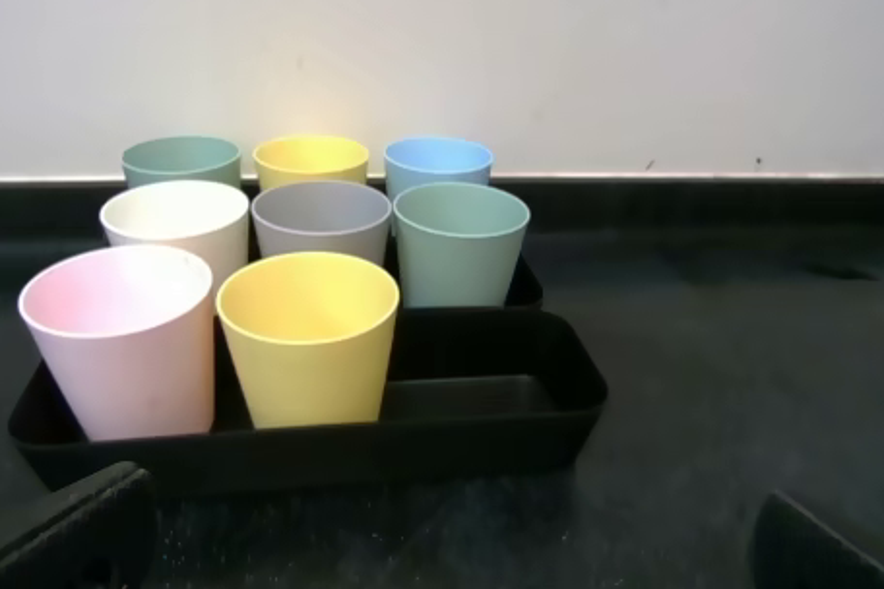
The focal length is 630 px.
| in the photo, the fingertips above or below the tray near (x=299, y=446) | below |
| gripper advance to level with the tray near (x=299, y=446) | 13.9 centimeters |
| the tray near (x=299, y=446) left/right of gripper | left |
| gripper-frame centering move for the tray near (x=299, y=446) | left 6.0 centimeters, then down 9.1 centimeters |
